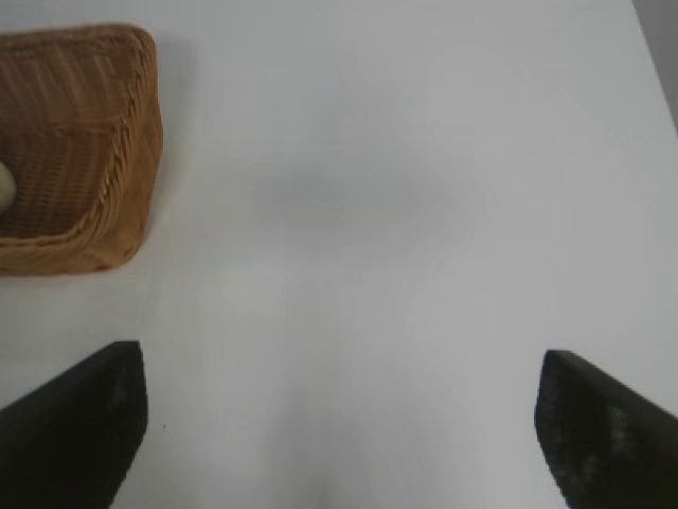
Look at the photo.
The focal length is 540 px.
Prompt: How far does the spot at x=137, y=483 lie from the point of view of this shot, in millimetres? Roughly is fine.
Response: Its depth is about 324 mm.

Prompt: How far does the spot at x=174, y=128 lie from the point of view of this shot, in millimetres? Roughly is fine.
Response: Its depth is about 438 mm.

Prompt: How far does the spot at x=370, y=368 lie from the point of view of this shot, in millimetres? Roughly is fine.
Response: Its depth is about 347 mm.

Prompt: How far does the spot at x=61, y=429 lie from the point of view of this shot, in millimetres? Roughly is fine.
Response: Its depth is about 87 mm.

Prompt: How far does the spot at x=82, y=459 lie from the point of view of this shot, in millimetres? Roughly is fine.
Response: Its depth is about 94 mm.

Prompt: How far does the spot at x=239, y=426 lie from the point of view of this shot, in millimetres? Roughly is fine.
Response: Its depth is about 335 mm.

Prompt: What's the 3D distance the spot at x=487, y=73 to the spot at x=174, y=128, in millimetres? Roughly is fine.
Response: Just about 263 mm.

